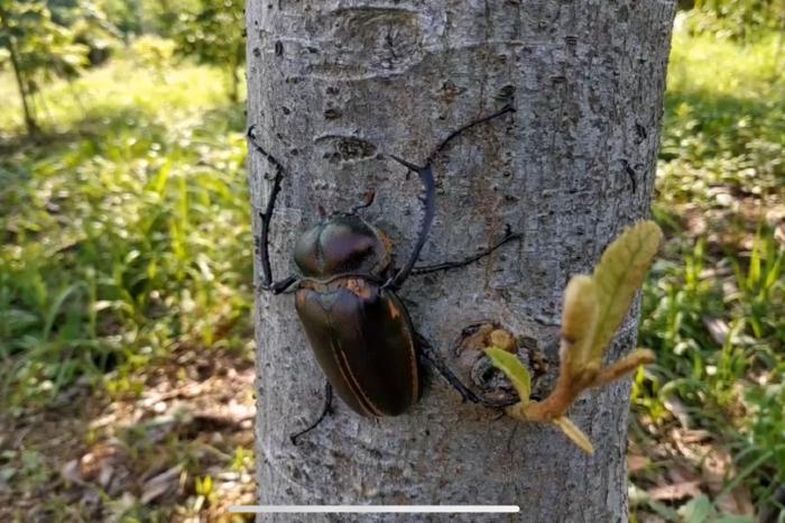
From the camera, how far is the pale green new leaf at (622, 277)? around 9.8 inches
